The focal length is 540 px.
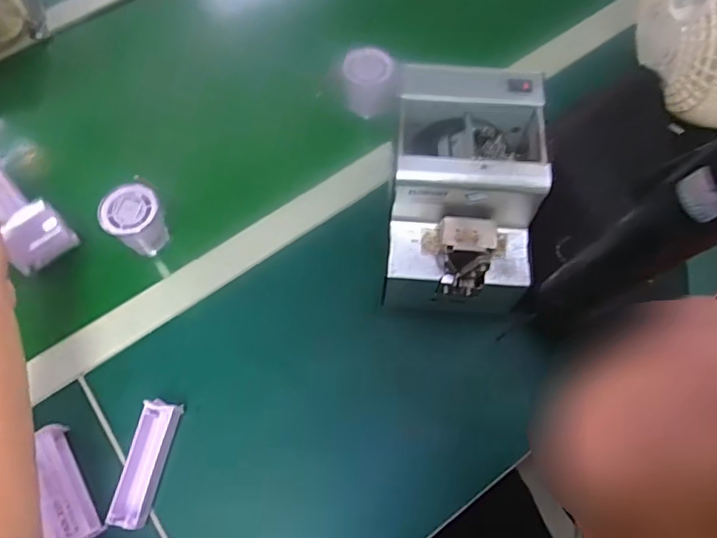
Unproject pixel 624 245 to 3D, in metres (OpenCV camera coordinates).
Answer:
(0.147, -0.013, 0.303)

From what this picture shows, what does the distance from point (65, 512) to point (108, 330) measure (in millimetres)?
168

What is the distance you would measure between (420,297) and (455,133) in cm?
15.5

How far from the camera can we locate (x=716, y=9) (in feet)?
1.549

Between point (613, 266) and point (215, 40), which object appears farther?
point (215, 40)

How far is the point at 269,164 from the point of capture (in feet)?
3.164

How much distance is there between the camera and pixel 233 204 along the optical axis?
95.8cm

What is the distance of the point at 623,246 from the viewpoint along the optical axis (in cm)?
30.3

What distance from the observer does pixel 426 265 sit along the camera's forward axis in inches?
18.33

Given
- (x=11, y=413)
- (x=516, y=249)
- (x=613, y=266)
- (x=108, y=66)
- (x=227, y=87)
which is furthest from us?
(x=227, y=87)

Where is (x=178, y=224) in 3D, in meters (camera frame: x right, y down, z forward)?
(-0.319, -0.079, 0.944)

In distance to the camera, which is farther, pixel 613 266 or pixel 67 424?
pixel 67 424

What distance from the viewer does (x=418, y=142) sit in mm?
483

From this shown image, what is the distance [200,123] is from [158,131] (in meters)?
0.073

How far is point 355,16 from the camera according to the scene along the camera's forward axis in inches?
69.28

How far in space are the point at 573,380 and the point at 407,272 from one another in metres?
0.175

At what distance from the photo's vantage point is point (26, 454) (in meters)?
0.376

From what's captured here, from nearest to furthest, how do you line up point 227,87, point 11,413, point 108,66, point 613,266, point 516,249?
point 613,266 → point 11,413 → point 516,249 → point 108,66 → point 227,87

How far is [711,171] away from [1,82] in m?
0.851

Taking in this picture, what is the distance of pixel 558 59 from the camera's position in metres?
0.723

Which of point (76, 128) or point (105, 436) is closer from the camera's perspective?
point (105, 436)

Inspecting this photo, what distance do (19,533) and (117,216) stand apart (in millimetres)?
285

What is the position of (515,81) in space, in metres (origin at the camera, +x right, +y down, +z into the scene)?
(0.134, -0.160, 0.465)
